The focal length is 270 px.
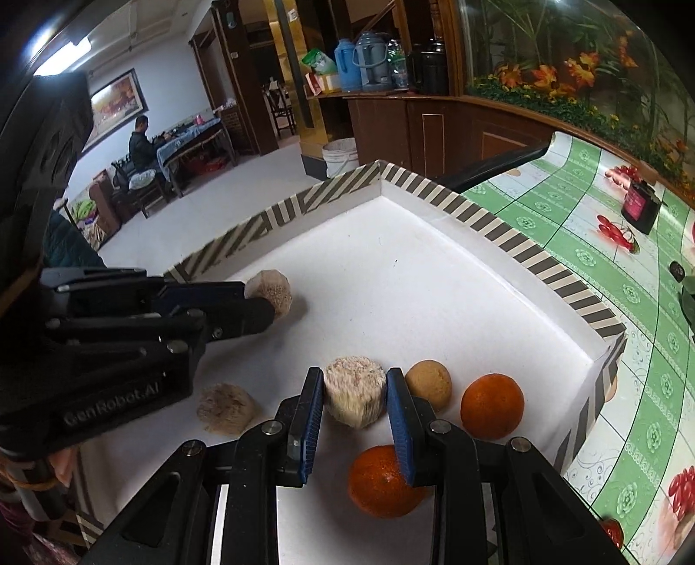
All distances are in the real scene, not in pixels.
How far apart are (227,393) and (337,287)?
95 millimetres

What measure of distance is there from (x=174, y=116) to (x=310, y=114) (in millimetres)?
3060

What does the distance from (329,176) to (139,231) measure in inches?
99.49

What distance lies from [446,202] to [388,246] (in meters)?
0.06

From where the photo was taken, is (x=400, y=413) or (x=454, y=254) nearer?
(x=400, y=413)

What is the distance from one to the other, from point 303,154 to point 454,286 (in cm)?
229.7

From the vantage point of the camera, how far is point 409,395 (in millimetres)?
96

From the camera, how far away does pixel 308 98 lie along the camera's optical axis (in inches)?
56.01

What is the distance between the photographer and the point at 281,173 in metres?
2.35

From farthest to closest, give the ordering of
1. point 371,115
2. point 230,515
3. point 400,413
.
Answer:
point 371,115 > point 400,413 > point 230,515

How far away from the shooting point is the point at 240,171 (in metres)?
2.75

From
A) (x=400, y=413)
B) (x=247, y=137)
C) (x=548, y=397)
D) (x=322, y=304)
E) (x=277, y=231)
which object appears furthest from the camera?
(x=247, y=137)

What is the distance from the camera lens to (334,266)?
7.34 inches

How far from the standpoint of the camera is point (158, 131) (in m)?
2.61

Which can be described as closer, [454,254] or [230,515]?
[230,515]

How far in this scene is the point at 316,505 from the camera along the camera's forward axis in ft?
0.33

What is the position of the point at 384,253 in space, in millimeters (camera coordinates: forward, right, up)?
(189, 25, 40)

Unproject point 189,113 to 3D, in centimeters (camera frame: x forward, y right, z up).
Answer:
(280.5, -252.8, 308.5)

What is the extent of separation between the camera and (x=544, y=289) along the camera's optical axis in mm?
134

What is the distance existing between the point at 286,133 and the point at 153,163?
78.45 inches

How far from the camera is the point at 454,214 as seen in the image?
173 millimetres

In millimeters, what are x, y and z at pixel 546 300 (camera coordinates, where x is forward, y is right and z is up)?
(136, 124, 5)
